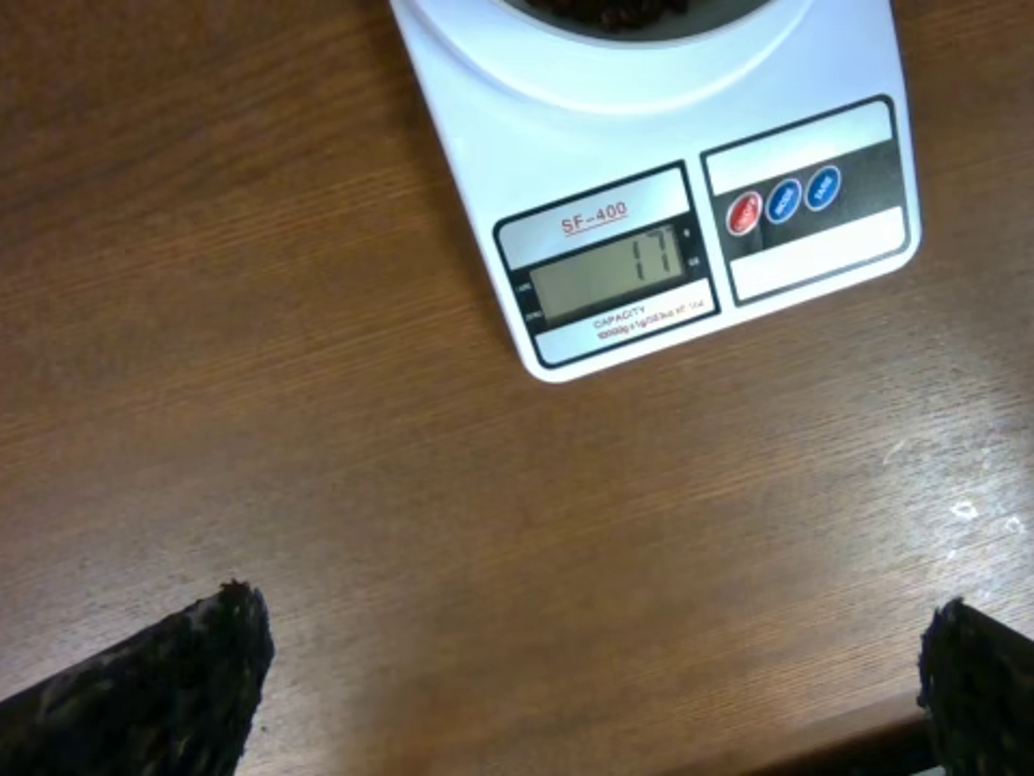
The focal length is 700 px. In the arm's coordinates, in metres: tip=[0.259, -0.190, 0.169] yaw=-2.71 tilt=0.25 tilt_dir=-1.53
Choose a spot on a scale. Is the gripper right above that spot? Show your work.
Scale: pixel (681, 151)
Where the gripper would land: (561, 381)
Error right in the picture: about 0.039 m
Error up in the picture: about 0.080 m
Picture right, in the arm's axes = (cos(yaw), sin(yaw)) = (cos(-2.71), sin(-2.71)) = (-0.908, -0.418)
Picture up, in the arm's axes = (-sin(yaw), cos(yaw)) = (0.418, -0.908)
Move = error right * picture right + error up * picture up = 0.039 * (-0.908, -0.418) + 0.080 * (0.418, -0.908) = (-0.002, -0.089) m
Goal = tip + move = (0.259, -0.190) + (-0.002, -0.089) = (0.257, -0.279) m
Length of the move = sqrt((-0.002)^2 + (-0.089)^2) = 0.089 m
Lined up (within 0.02 m)? 0.089 >= 0.02, so no
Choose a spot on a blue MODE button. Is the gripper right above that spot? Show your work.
Blue MODE button: pixel (826, 184)
Where the gripper would land: (561, 381)
Error right in the picture: about 0.091 m
Error up in the picture: about 0.070 m
Picture right, in the arm's axes = (cos(yaw), sin(yaw)) = (cos(-2.71), sin(-2.71)) = (-0.908, -0.418)
Picture up, in the arm's axes = (-sin(yaw), cos(yaw)) = (0.418, -0.908)
Move = error right * picture right + error up * picture up = 0.091 * (-0.908, -0.418) + 0.070 * (0.418, -0.908) = (-0.053, -0.102) m
Goal = tip + move = (0.259, -0.190) + (-0.053, -0.102) = (0.206, -0.292) m
Length of the move = sqrt((-0.053)^2 + (-0.102)^2) = 0.115 m
Lined up (within 0.02 m)? 0.115 >= 0.02, so no
